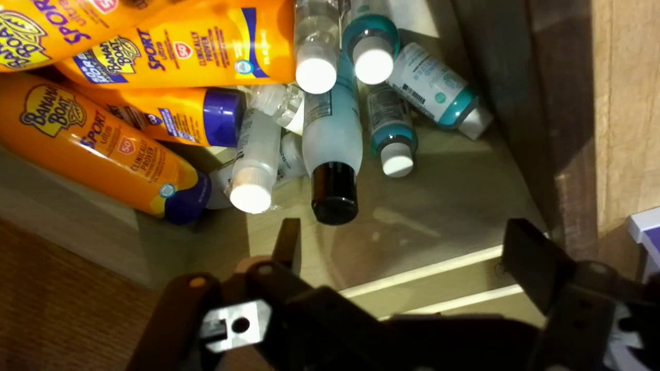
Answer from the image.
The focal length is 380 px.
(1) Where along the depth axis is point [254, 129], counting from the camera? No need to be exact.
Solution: 30 cm
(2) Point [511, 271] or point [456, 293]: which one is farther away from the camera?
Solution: point [456, 293]
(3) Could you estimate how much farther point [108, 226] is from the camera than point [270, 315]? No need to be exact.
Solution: 20 cm
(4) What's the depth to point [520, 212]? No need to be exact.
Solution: 23 cm
